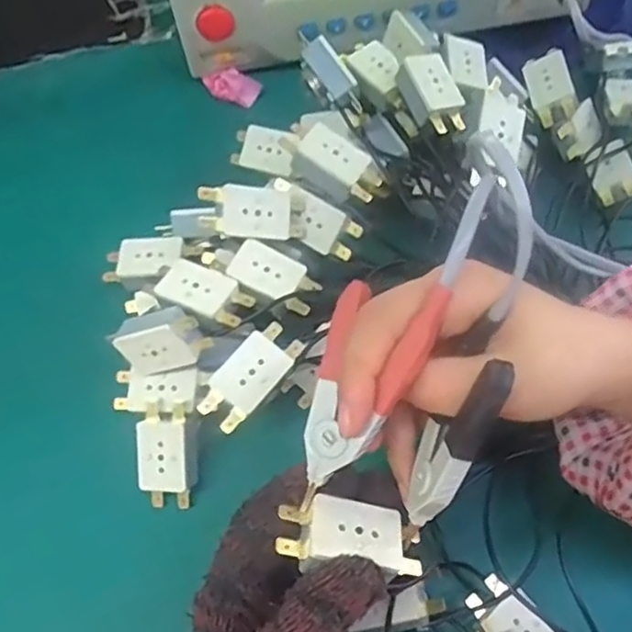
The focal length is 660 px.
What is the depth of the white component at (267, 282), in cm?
36.6
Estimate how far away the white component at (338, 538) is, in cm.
26.2
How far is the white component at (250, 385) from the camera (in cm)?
34.1
